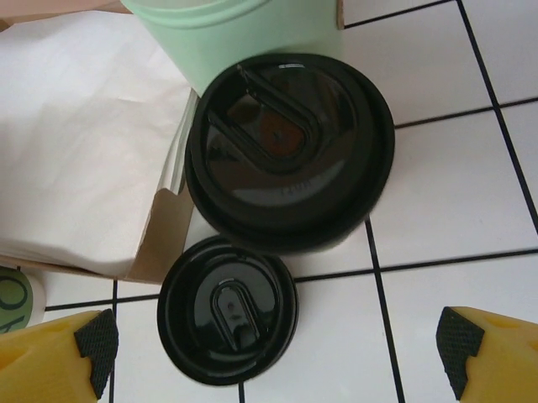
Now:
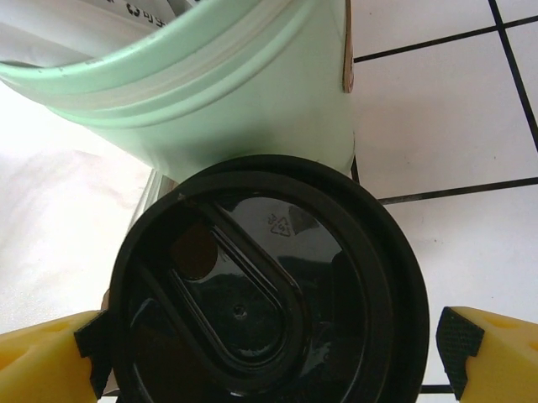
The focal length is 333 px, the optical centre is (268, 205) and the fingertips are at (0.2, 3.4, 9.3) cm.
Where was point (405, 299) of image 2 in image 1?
[379, 126]
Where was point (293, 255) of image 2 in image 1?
[311, 98]
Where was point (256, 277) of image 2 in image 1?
[288, 113]
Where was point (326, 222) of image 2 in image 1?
[333, 77]
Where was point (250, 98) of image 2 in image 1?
[275, 14]
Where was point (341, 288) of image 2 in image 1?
[341, 113]
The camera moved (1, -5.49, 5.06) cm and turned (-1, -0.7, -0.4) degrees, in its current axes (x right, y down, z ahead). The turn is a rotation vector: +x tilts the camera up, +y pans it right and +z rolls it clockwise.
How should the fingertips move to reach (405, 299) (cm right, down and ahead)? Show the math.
Match in image 1: (379, 126)
Lens distortion: small
Corrected for the turn = (379, 126) rotated by (1, 0.7, 0.4) degrees = (385, 120)
Parallax in y = 120 - 299 = -179 px
Pixels from centre = 120 - 205 = -85 px
Depth = (focal length · move down - pixels from centre · move ahead) / parallax = (333 · (-5.49) - (-85) · 5.06) / (-179) = (-1828.17 - (-430.1)) / (-179) = -1398.07 / (-179) = 7.8 cm
Right of the camera = (x - centre x) · depth / focal length = (405 - 268) · 7.8 / 333 = 3.2 cm
Down from the camera = (y - centre y) · depth / focal length = (299 - 205) · 7.8 / 333 = 2.2 cm
Offset = (right, down, depth) - fingertips = (3.2, 2.2, 7.8) - (0.2, 3.4, 9.3) = (3.0, -1.2, -1.5) cm
Is that point where the fingertips would close? maybe
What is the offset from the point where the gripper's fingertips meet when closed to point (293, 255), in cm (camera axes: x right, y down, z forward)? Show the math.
Match in image 1: (311, 98)
Lens distortion: small
Corrected for the turn = (311, 98) rotated by (1, 0.7, 0.4) degrees = (316, 92)
Parallax in y = 92 - 255 = -163 px
Pixels from centre = 92 - 205 = -113 px
Depth = (focal length · move down - pixels from centre · move ahead) / parallax = (333 · (-5.49) - (-113) · 5.06) / (-163) = (-1828.17 - (-571.78)) / (-163) = -1256.39 / (-163) = 7.7 cm
Right of the camera = (x - centre x) · depth / focal length = (293 - 268) · 7.7 / 333 = 0.6 cm
Down from the camera = (y - centre y) · depth / focal length = (255 - 205) · 7.7 / 333 = 1.2 cm
Offset = (right, down, depth) - fingertips = (0.6, 1.2, 7.7) - (0.2, 3.4, 9.3) = (0.4, -2.2, -1.6) cm
Is that point where the fingertips would close? no
